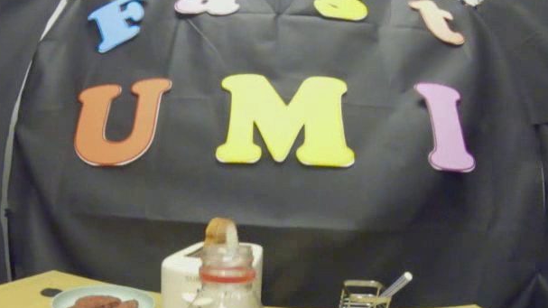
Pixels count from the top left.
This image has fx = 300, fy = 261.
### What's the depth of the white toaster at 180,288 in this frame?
11.8 inches

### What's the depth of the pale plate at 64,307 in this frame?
14.1 inches

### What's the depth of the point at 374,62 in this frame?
32.2 inches

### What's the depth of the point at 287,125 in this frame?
29.2 inches

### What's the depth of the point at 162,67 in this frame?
33.1 inches

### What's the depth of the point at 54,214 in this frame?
27.3 inches

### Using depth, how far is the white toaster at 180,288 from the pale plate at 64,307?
11.5 inches

